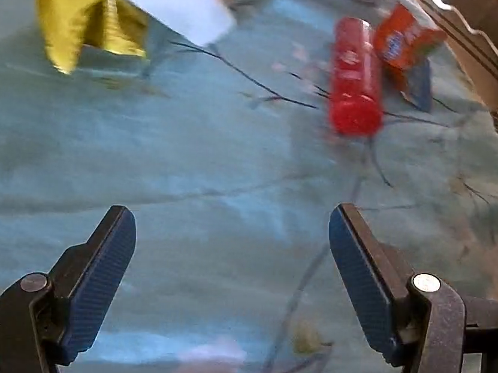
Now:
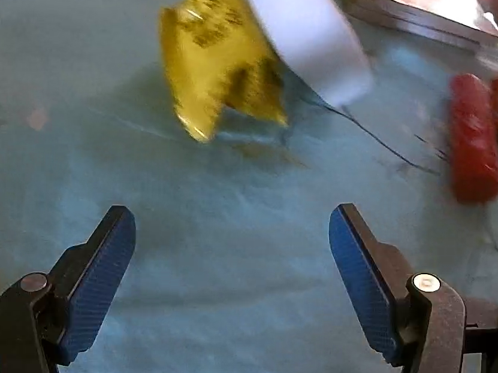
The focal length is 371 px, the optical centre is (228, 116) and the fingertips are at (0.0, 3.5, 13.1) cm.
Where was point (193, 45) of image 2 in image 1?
out of view
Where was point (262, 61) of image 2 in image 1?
[113, 1]
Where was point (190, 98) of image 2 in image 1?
[57, 38]
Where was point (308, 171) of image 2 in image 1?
[169, 101]
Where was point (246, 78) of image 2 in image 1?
[103, 17]
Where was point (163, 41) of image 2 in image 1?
out of view
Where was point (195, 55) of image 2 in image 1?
[62, 3]
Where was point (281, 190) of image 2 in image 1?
[140, 116]
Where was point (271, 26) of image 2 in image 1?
out of view
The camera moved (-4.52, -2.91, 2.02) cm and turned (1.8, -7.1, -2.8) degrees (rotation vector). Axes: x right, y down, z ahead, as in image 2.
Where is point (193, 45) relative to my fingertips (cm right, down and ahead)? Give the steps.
Match in image 1: out of view, so can't triangulate
Depth by eye: about 15.7 cm
Right of the camera = (x - centre x) * depth / focal length = (193 - 228) * 15.7 / 371 = -1.5 cm
Down from the camera = (y - centre y) * depth / focal length = (45 - 116) * 15.7 / 371 = -3.0 cm
From the fingertips = (right, down, depth) - fingertips = (-1.5, -3.0, 15.7) - (0.0, 3.5, 13.1) = (-1.5, -6.5, 2.6) cm
Between the fingers? no
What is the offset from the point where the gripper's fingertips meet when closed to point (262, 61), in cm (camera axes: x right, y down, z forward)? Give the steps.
Match in image 1: (113, 1)
Lens distortion: too large to triangulate
Depth by eye: about 14.6 cm
Right of the camera = (x - centre x) * depth / focal length = (262 - 228) * 14.6 / 371 = 1.3 cm
Down from the camera = (y - centre y) * depth / focal length = (61 - 116) * 14.6 / 371 = -2.2 cm
From the fingertips = (right, down, depth) - fingertips = (1.3, -2.2, 14.6) - (0.0, 3.5, 13.1) = (1.3, -5.7, 1.5) cm
Between the fingers? no
